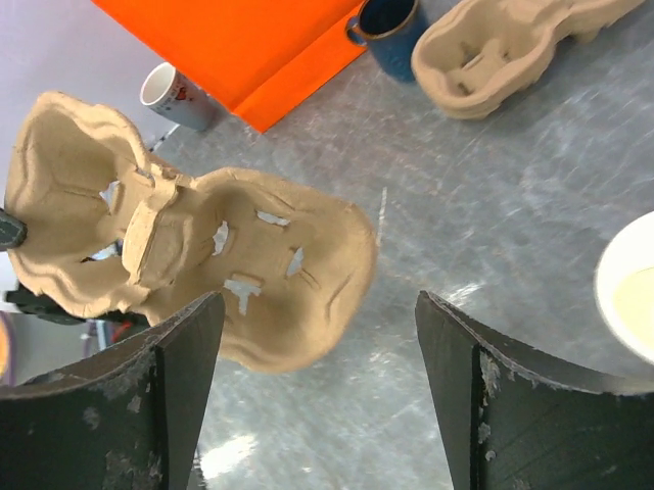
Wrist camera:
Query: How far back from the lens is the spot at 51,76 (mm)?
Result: 591 millimeters
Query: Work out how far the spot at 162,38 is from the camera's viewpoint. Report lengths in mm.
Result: 391 millimeters
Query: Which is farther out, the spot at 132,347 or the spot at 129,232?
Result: the spot at 129,232
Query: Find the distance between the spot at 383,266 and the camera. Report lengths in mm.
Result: 394 millimeters
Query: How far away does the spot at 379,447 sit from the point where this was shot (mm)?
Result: 346 millimeters
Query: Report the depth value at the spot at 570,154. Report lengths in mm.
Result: 337 millimeters
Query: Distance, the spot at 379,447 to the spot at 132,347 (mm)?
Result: 309 millimeters
